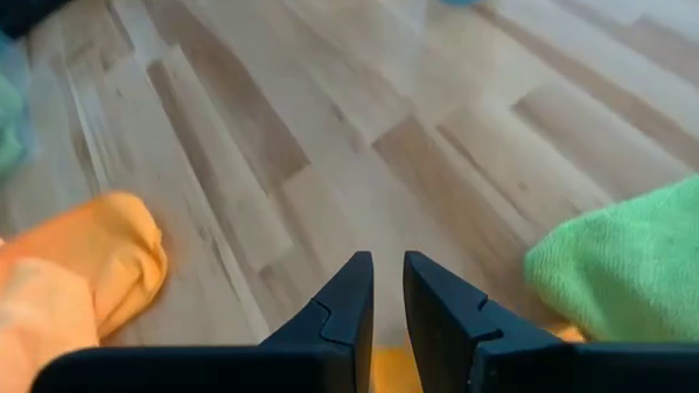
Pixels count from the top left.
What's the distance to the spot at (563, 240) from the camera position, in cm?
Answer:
20.4 cm
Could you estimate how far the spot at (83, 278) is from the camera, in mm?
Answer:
301 mm
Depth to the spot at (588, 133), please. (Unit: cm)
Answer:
24.2 cm
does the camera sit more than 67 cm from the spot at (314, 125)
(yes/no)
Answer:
No
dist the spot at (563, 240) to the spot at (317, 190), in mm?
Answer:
165 mm
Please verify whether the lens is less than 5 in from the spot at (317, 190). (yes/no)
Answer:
No
